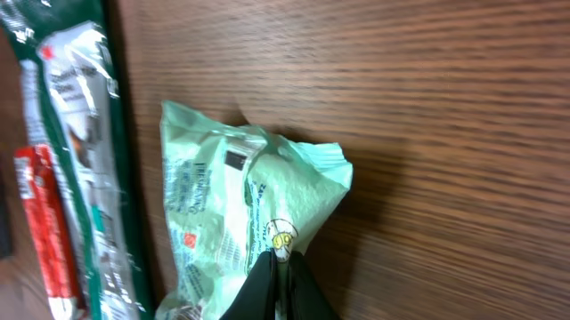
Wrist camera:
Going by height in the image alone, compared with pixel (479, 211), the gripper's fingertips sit lower.
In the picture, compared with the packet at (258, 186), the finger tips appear lower.
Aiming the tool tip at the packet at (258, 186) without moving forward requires 0.7 centimetres left and 2.5 centimetres up.
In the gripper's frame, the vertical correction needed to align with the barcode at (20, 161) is 2.2 centimetres down.
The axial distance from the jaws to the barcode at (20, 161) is 12.8 centimetres.
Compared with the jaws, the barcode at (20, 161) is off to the left.
